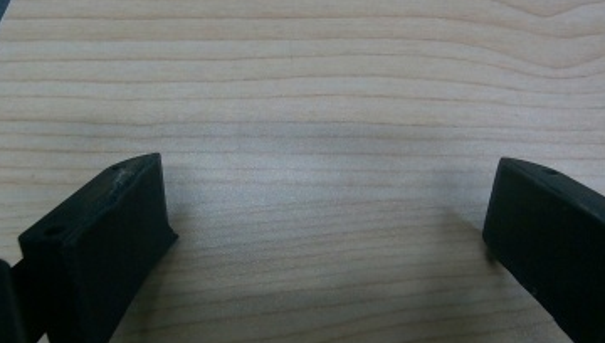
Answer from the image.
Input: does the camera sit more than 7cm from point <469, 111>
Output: yes
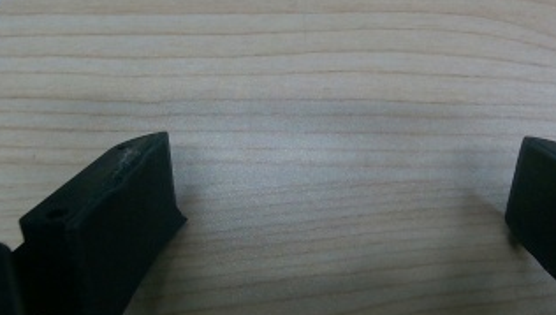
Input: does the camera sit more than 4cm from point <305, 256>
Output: yes
